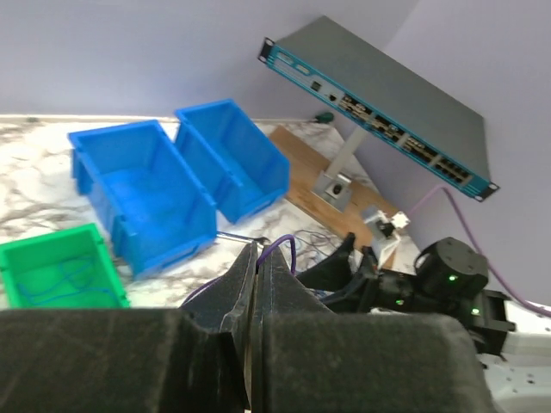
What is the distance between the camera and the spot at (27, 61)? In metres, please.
0.561 m from the camera.
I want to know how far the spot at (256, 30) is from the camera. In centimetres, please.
Roughly 72.1 cm from the viewpoint.
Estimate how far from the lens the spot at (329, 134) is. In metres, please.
Its depth is about 1.058 m.
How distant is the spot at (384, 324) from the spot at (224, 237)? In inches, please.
Estimated: 25.5 in.
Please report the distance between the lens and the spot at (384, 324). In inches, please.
Roughly 1.3 in from the viewpoint.
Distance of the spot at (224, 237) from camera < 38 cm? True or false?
False.
